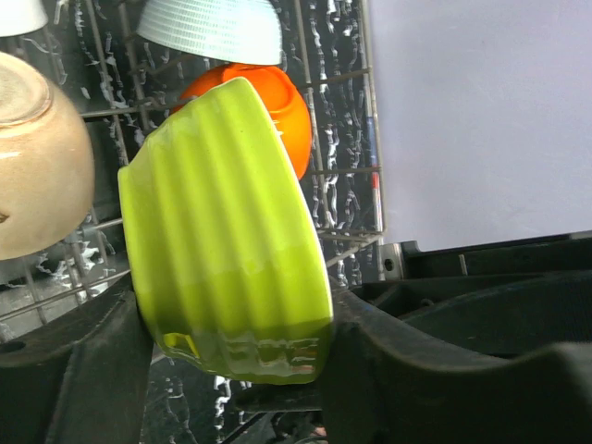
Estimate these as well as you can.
### Okay, and how long is the yellow-green bowl @ [226, 256]? (in millimeters)
82 millimeters or so.

### Could you estimate how far the orange bowl @ [270, 80] is from the camera? (in millimeters)
It's 287 millimeters away.

